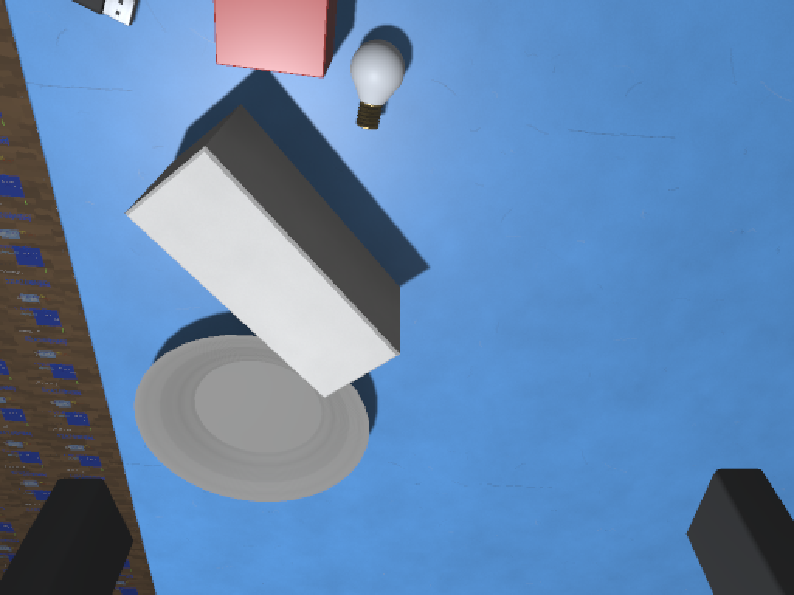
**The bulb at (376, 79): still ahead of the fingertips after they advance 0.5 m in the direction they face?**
no

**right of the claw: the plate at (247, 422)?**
no

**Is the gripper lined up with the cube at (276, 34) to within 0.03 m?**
no

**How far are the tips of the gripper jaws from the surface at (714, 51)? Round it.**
About 0.28 m.

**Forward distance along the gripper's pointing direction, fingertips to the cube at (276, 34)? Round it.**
Something like 0.19 m.

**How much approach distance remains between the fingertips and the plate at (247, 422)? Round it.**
0.22 m more.

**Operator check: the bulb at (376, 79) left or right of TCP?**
The bulb at (376, 79)? left.

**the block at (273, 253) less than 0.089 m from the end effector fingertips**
no

